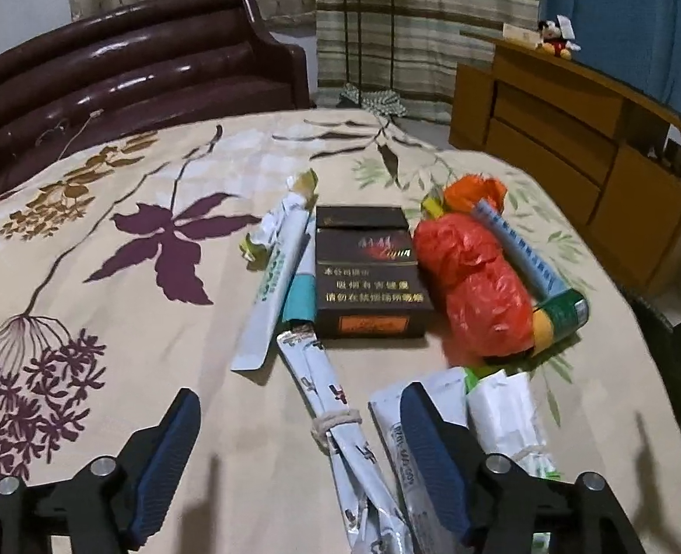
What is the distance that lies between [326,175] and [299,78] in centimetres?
166.4

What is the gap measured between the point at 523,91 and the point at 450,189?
144.4 cm

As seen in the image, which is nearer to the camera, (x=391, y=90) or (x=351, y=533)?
(x=351, y=533)

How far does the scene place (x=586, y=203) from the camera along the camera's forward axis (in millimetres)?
1124

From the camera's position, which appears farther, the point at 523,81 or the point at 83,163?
the point at 523,81

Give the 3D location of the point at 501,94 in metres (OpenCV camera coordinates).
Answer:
(0.757, -0.837, 1.377)

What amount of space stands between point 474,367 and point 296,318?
9.0 cm

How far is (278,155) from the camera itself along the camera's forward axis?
324 mm

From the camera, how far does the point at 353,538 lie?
104mm

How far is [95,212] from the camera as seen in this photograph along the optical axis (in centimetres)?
26.4

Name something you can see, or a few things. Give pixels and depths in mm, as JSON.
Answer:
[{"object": "brown sofa", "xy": [131, 69], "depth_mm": 1545}, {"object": "flowered tablecloth", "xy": [73, 273], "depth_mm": 201}, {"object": "red plastic bag", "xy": [475, 285], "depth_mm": 152}, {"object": "green can", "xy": [560, 317], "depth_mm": 160}, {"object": "rolled silver wrapper", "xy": [341, 431], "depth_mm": 129}, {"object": "blue tube", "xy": [522, 250], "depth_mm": 190}]

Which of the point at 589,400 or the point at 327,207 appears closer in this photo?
the point at 589,400

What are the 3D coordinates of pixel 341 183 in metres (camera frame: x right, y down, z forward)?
(0.001, -0.077, 0.288)

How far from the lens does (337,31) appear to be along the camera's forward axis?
1.887m

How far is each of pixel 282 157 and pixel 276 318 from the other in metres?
0.207

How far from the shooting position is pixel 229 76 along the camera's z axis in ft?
5.906

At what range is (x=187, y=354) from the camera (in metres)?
0.162

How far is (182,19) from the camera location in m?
1.589
